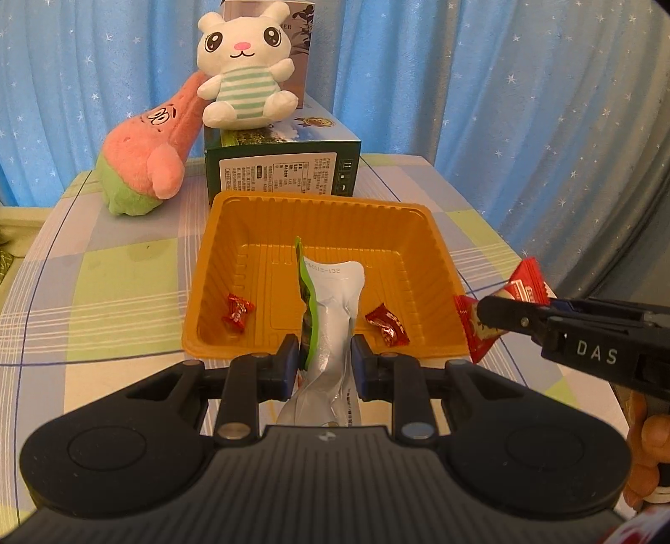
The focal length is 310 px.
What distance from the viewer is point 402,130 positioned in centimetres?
70.0

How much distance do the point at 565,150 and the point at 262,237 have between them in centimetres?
93.4

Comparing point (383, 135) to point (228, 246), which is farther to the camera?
point (383, 135)

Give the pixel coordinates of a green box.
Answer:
[284, 166]

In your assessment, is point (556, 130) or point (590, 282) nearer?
point (556, 130)

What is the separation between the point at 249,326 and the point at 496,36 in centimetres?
80.3

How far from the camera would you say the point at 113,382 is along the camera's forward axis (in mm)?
244

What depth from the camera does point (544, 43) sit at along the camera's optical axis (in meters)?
0.469

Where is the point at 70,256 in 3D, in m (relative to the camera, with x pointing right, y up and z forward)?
(-0.379, 0.020, 0.331)

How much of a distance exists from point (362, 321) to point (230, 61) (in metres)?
0.348

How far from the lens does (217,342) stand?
0.900ft

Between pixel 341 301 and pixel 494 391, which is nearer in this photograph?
pixel 494 391

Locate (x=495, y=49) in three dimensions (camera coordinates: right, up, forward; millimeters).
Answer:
(396, 535, 542)

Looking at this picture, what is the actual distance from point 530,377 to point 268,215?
38.9 cm

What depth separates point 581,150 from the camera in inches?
28.06

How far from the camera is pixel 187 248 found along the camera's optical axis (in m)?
0.384

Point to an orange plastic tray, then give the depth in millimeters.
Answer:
(325,209), 380 millimeters

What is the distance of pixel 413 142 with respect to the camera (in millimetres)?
702

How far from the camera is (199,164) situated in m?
0.538

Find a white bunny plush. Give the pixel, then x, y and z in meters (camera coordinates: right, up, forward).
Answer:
(244, 70), at (-0.107, 0.240, 0.308)
